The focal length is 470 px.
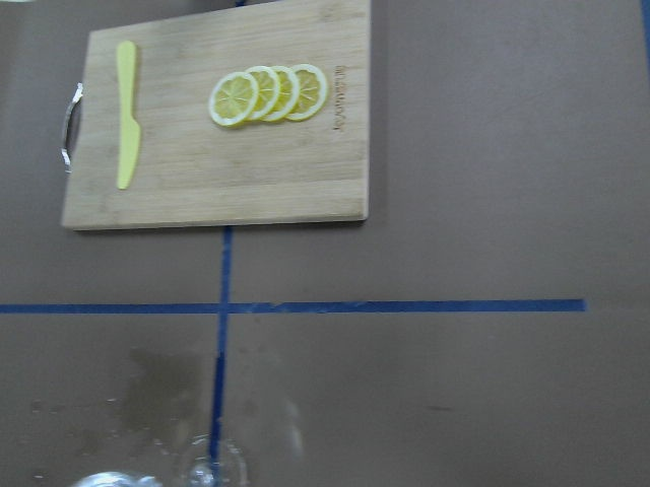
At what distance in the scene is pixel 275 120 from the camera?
18.34 inches

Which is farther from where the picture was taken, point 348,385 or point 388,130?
point 388,130

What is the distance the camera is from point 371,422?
41.0cm

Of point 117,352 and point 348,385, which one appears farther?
point 117,352

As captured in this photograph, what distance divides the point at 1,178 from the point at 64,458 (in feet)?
1.092

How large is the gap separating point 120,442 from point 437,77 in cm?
47.3

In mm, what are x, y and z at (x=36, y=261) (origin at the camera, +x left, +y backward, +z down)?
(325, -525, 22)

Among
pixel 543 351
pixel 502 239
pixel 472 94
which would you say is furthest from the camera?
pixel 472 94

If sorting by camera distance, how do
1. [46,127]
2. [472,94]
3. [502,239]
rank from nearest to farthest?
[502,239], [472,94], [46,127]

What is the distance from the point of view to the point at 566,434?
1.229 feet

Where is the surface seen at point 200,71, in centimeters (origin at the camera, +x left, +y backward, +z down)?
(13.5, -50.4, -18.3)

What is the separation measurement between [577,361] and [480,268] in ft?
0.348

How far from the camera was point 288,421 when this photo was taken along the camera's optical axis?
0.426 m

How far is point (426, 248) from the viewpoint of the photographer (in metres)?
0.429

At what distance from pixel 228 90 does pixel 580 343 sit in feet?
1.323

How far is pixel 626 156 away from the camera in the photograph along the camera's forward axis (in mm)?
404

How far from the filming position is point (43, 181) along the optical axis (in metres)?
0.545

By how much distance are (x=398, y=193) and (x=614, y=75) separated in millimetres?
218

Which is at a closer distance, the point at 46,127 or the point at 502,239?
the point at 502,239

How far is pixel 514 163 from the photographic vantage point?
0.425 m

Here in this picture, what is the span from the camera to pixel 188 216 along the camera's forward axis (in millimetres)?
473

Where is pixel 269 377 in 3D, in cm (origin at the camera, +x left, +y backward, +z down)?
(5.3, -43.8, 12.7)

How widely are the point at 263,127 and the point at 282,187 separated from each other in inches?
2.68
